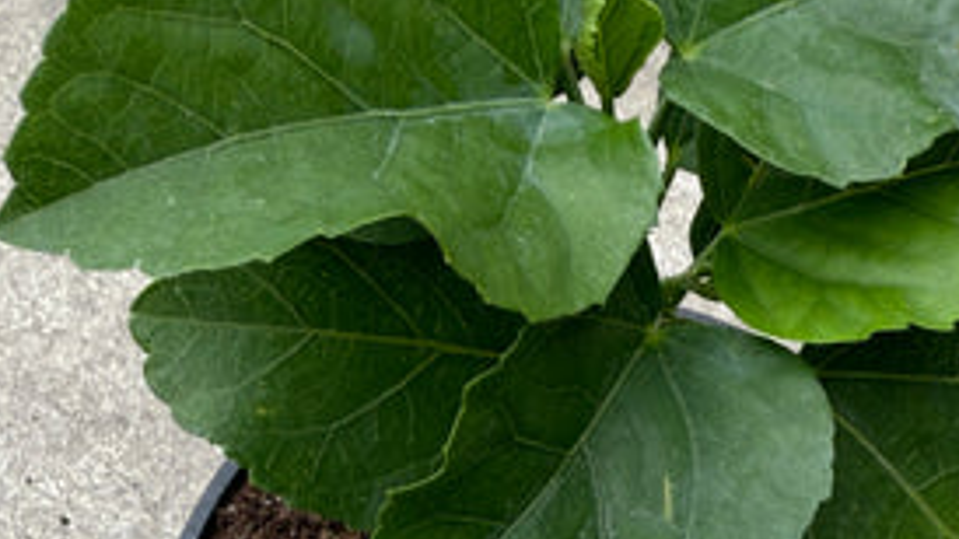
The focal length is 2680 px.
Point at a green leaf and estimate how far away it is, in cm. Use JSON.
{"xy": [327, 82], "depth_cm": 41.2}
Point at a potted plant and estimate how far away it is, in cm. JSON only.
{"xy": [533, 306], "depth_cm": 40.3}
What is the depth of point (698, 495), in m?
0.440
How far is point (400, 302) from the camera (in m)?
0.460
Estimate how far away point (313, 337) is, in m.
0.462
